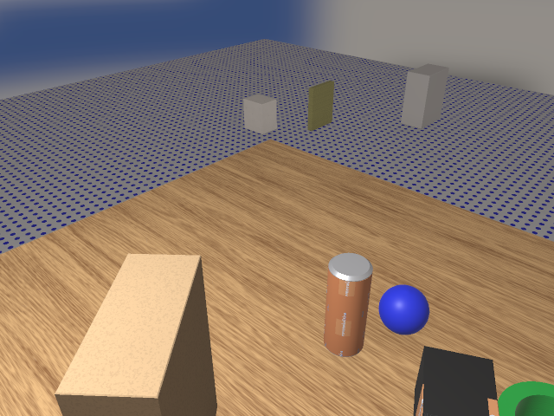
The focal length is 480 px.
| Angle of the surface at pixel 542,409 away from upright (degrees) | 0 |
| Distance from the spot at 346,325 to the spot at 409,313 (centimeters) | 9.0 |
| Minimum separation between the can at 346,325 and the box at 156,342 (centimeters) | 15.9 |
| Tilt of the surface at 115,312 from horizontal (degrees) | 0 |
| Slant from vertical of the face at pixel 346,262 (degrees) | 90 |
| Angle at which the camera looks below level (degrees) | 31 |
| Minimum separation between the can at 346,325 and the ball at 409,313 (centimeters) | 2.8 |
